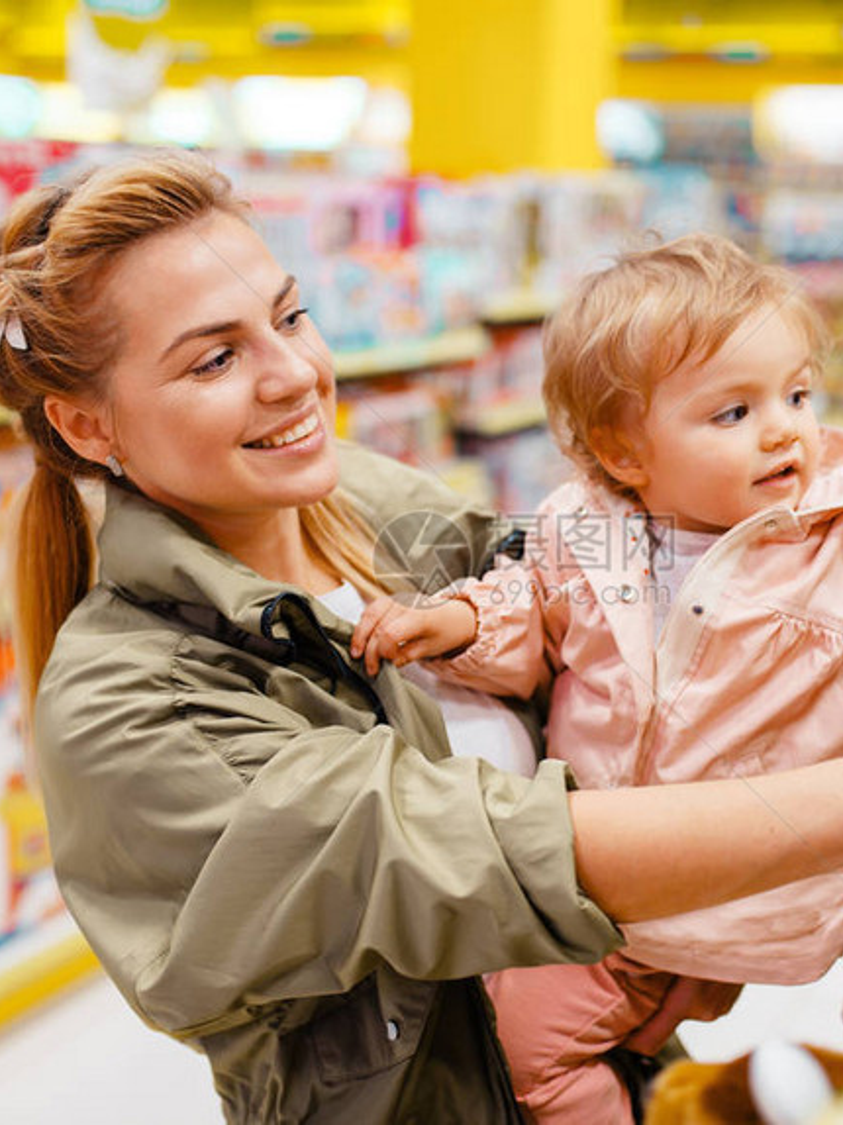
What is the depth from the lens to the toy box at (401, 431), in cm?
372.9
